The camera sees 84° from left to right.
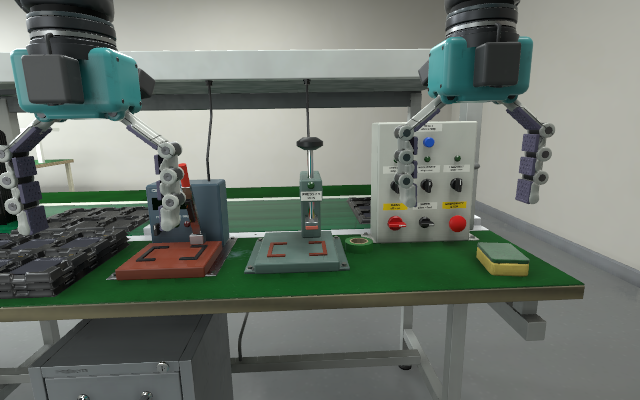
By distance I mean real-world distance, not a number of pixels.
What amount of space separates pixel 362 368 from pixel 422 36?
4454mm

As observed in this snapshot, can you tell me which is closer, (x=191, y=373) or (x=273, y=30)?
(x=191, y=373)

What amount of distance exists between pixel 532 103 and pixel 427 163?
119.52 inches

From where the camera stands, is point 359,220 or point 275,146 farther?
point 275,146

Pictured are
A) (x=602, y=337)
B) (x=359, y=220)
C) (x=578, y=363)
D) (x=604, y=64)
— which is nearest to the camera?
(x=359, y=220)

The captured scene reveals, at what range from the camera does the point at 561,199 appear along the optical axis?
2.87 m

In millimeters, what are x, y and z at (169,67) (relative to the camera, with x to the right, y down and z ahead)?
(-343, -302, 809)

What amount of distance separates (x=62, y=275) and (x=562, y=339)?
200.6 centimetres

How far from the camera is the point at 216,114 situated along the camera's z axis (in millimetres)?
4778

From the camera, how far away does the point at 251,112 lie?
4.79m

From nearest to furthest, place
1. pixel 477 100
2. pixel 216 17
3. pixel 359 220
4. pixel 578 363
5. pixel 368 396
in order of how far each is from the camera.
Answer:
pixel 477 100, pixel 359 220, pixel 368 396, pixel 578 363, pixel 216 17

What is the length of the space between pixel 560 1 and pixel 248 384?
3.48 meters

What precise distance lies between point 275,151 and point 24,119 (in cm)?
330.7

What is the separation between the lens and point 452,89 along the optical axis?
329 mm

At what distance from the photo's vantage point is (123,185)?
4.91 meters

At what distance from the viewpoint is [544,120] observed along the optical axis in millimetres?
3042

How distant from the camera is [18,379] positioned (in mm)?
1186

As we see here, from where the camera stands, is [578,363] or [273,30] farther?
[273,30]

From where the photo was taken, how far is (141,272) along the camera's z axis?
0.65m

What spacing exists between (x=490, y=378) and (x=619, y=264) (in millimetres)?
1587

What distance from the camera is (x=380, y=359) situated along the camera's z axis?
48.72 inches

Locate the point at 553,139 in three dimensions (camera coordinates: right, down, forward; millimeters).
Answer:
(1934, -501, 2938)

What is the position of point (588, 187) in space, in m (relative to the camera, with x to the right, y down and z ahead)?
(1.960, -0.091, 2.590)
